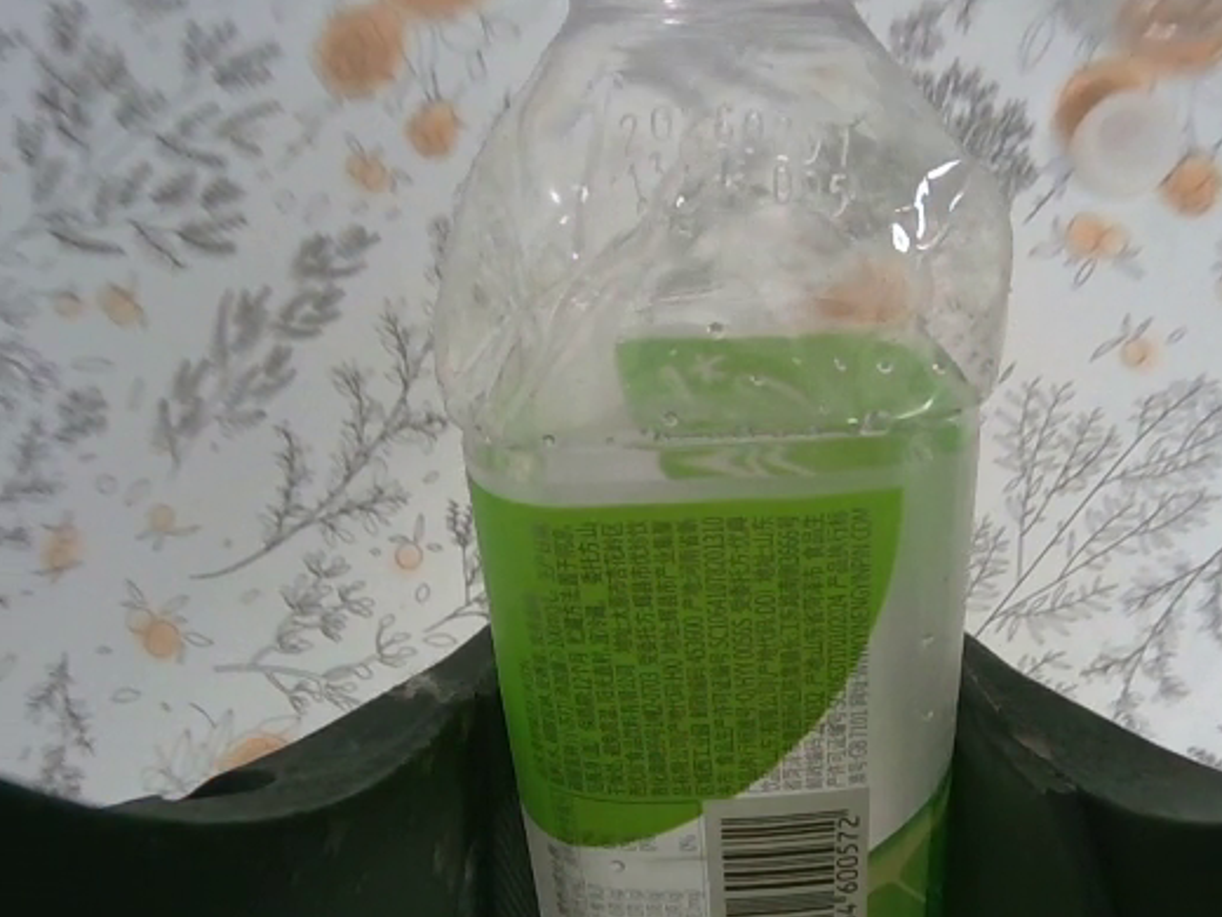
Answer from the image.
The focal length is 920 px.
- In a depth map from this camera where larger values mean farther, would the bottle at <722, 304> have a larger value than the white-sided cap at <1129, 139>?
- No
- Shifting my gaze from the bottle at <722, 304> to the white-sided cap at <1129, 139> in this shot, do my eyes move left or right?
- Right
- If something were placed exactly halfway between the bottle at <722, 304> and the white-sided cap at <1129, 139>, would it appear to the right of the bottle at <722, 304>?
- Yes
